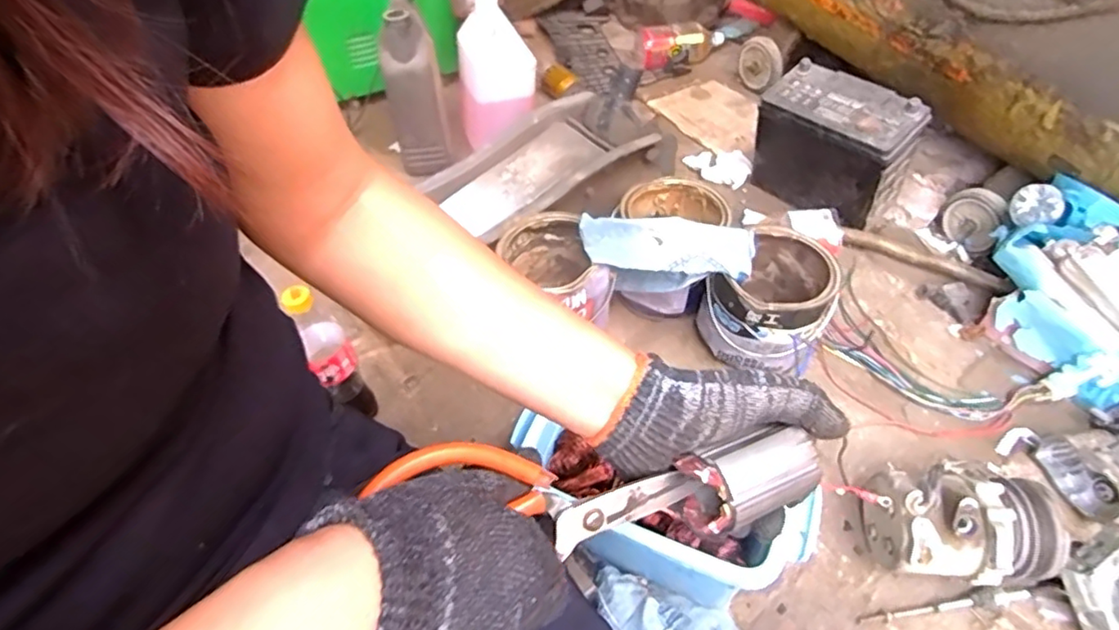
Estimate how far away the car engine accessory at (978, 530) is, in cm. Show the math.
Edge pixels: (860, 513), (1071, 539)
Physical size ≈ 22.0 cm
Apparent size = √((1071 − 860)² + (539 − 513)²) = 213 px
Focal length ≈ 610 px
Depth = focal length × physical size / apparent size = 610 × 22.0 / 213 = 63.0 cm
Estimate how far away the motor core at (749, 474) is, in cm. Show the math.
Edge pixels: (677, 510), (820, 460)
Physical size ≈ 8.5 cm
Apparent size = √((820 − 677)² + (510 − 460)²) = 151 px
Depth = focal length × physical size / apparent size = 610 × 8.5 / 151 = 34.3 cm
